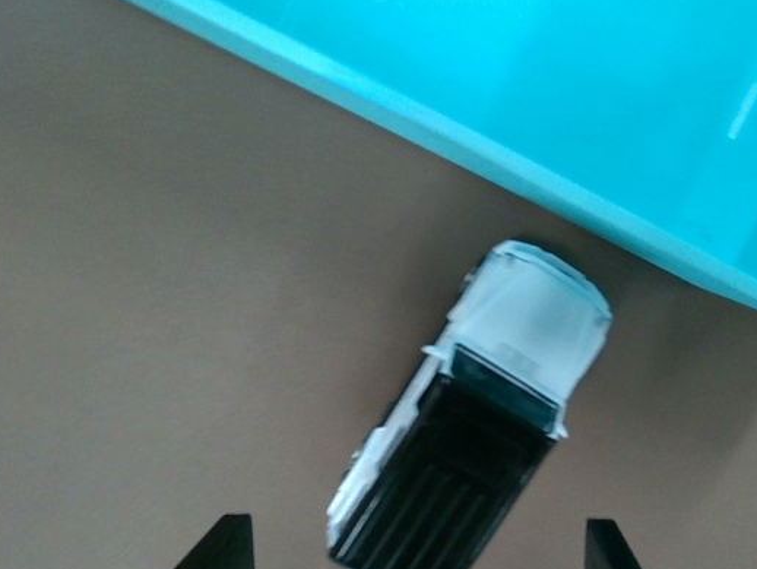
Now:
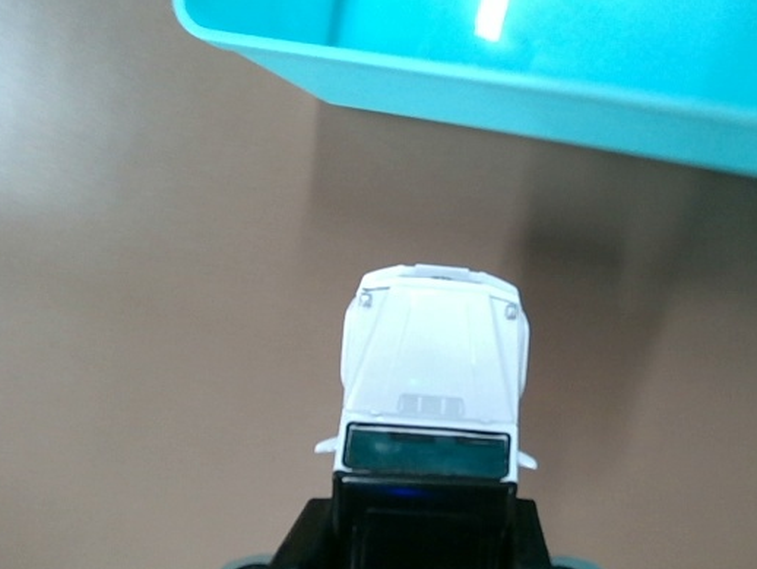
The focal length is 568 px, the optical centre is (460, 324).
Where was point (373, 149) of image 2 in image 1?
[60, 27]
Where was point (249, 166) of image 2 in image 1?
out of view
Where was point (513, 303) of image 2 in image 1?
moved
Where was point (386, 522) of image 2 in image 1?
moved
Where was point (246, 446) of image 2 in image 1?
out of view
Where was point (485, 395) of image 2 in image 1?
moved
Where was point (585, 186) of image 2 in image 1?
[339, 165]
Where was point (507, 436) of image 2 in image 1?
moved
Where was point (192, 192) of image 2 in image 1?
out of view
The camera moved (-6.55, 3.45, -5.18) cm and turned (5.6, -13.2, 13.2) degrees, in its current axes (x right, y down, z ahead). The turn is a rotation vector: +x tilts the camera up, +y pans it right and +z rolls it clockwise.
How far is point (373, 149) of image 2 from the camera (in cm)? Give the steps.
Match in image 1: (60, 27)
Lens distortion: small
Without the rotation = (60, 27) rotated by (-5.6, 13.2, -13.2) degrees = (200, 194)
Disparity in x = 200 − 373 = -173 px
Pixels from centre = 200 − 460 = -260 px
Depth = (focal length × move right − pixels from centre × move ahead) ÷ disparity = (568 × (-6.55) − (-260) × (-5.18)) ÷ (-173) = (-3720.4 − 1346.8) ÷ (-173) = -5067.2 ÷ (-173) = 29.3 cm
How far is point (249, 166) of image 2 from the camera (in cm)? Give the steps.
Match in image 1: out of view, so can't triangulate
Depth ≈ 30.0 cm
